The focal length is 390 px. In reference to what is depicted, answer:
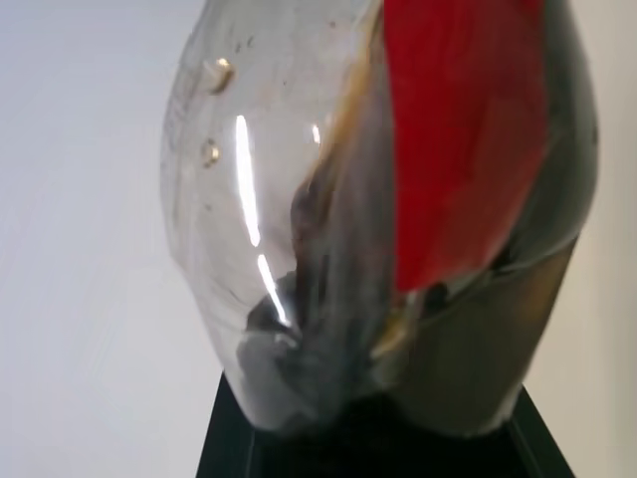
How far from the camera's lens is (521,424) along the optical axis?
6.4cm

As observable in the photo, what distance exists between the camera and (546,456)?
0.200 ft

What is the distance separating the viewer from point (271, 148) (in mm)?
182
